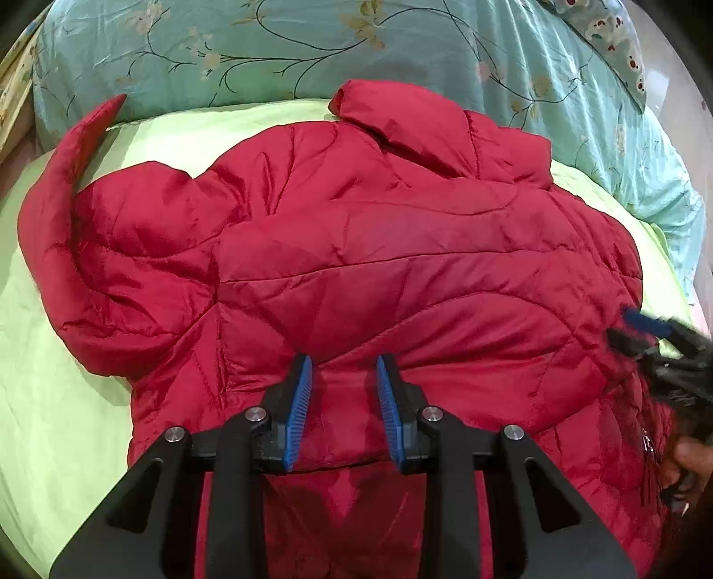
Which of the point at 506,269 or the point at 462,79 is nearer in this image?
the point at 506,269

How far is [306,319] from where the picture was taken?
0.118m

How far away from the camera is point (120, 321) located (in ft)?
0.342

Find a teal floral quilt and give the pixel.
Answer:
[312,44]

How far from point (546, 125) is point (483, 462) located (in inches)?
18.50

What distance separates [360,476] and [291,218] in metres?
0.123

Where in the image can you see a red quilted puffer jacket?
(379, 267)

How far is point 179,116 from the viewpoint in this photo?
0.244 m

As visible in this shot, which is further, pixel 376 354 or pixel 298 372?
pixel 376 354

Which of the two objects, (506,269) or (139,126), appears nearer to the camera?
(506,269)

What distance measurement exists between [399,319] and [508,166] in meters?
0.216

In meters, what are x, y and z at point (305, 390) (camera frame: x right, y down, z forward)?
(-0.014, 0.037, 0.098)

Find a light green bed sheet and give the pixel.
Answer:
(49, 401)

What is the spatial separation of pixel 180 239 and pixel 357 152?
0.138 metres

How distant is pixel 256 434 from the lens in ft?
0.226

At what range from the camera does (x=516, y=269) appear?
126mm

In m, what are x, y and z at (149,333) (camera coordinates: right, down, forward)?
(-0.094, 0.020, 0.107)

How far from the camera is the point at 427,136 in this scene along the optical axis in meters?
0.202

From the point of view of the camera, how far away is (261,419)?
7.3cm

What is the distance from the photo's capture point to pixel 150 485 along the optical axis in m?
0.045
